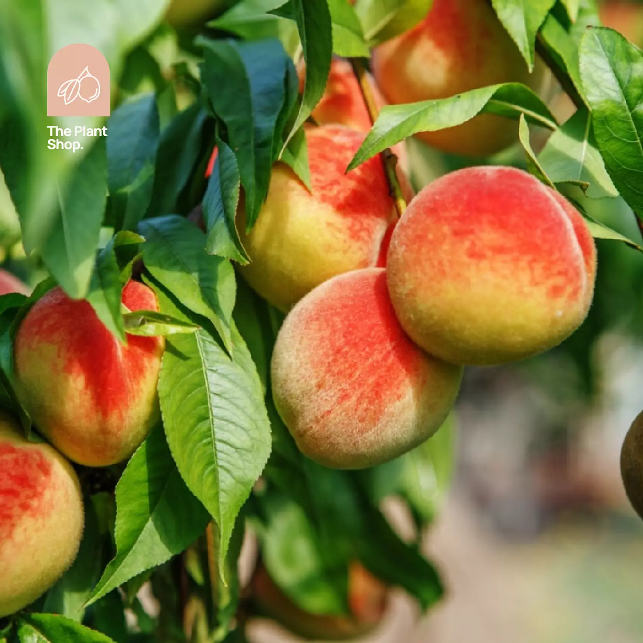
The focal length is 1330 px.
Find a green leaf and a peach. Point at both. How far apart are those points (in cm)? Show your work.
Green leaf: at (213, 422), depth ≈ 45.9 cm
Peach: at (491, 267), depth ≈ 44.5 cm
Offset in the image plane ≈ 10.8 cm
Depth offset = 45.9 - 44.5 = 1.4 cm
Total distance = √(offset in the image plane² + depth offset²) = √(10.8² + 1.4²) = 10.9 cm
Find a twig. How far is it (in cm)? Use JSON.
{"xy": [386, 153], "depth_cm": 51.8}
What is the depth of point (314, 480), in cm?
64.2
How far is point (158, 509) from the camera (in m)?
0.469
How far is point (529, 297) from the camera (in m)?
0.444
